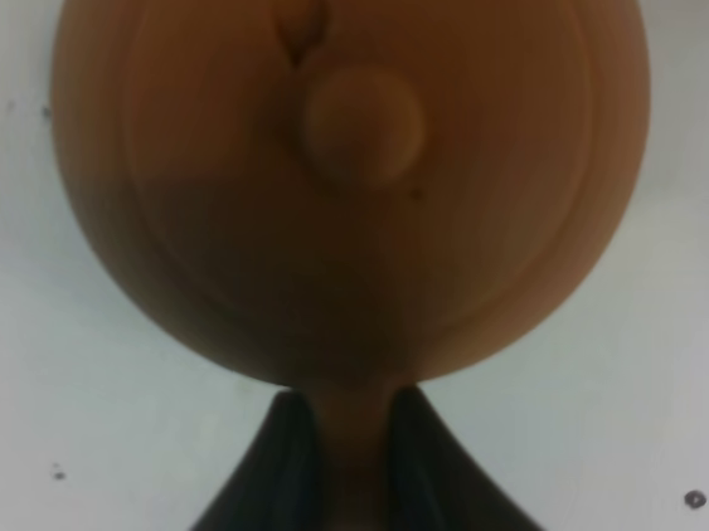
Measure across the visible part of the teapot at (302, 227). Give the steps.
Physical size ≈ 11.3 cm
Edges: (81, 227), (616, 227)
Apparent size = 616 - 81 = 535 px
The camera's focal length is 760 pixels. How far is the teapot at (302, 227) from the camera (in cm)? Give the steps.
Distance from the camera = focal length × physical size / apparent size = 760 × 11.3 / 535 = 16.1 cm
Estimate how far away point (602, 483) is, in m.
0.178
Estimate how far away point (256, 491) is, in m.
0.087
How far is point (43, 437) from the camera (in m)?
0.179
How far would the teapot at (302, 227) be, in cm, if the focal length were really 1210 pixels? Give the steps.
Distance from the camera = focal length × physical size / apparent size = 1210 × 11.3 / 535 = 25.6 cm
